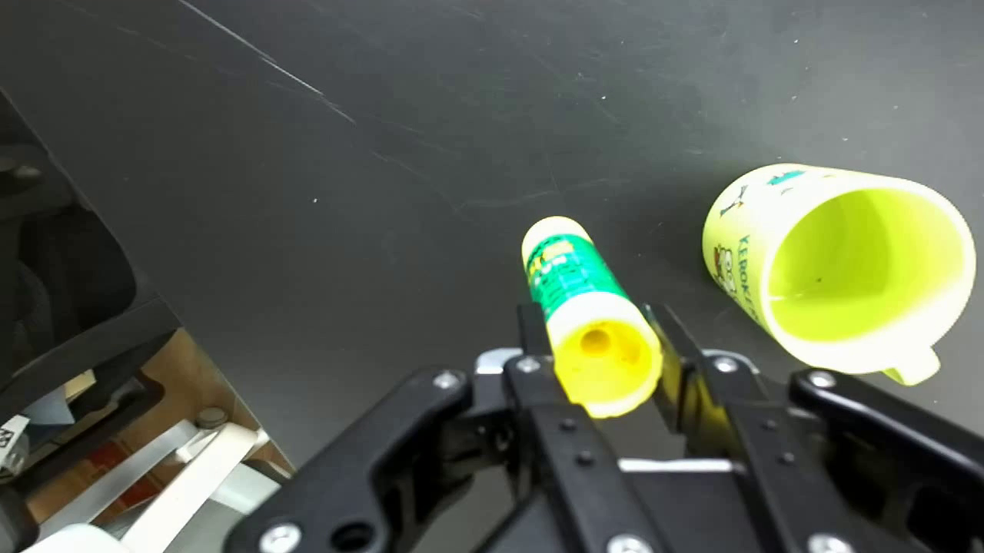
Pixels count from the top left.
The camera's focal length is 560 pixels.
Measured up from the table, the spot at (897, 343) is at 0.090m.
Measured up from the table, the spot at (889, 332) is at 0.081m.
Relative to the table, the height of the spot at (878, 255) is 0.041m.
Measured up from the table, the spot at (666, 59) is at 0.000m.
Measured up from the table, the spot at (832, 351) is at 0.085m.
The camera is 0.338m above the table.
